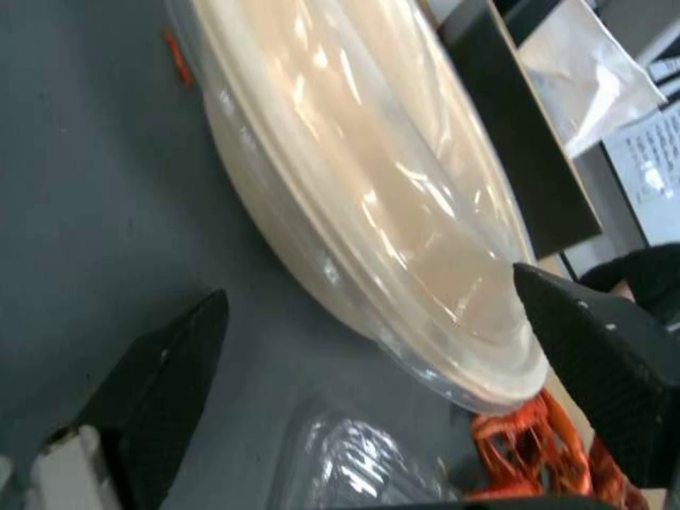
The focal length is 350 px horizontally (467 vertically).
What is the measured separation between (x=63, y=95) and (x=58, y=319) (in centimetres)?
6.0

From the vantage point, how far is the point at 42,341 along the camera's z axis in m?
0.09

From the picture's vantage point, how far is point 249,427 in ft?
0.41

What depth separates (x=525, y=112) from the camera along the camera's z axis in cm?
32.3

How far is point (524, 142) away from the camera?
33.7 centimetres

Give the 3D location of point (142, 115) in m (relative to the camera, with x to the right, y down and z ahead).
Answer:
(-0.078, -0.043, 0.134)

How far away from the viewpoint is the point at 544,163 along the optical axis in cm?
34.4

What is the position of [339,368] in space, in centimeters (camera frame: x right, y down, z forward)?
(0.0, 3.9, 16.3)

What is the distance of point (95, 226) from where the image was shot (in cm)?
11.1

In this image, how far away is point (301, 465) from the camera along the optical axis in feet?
0.44

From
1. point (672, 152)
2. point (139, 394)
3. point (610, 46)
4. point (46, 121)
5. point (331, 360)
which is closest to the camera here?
point (139, 394)

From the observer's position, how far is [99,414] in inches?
2.71

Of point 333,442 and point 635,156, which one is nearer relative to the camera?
point 333,442

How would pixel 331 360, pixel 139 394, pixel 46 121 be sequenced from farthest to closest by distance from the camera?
pixel 331 360, pixel 46 121, pixel 139 394

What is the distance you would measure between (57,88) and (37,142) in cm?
1.9

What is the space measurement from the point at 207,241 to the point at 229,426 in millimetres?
54

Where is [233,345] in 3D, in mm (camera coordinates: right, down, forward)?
(-41, 25, 131)

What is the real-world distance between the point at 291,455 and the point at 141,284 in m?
0.07

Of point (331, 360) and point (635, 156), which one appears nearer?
point (331, 360)

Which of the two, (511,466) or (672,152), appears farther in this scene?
(672,152)

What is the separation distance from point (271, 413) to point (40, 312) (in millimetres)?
77

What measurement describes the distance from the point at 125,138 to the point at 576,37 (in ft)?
1.16

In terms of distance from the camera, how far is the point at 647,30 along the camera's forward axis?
2.530 ft
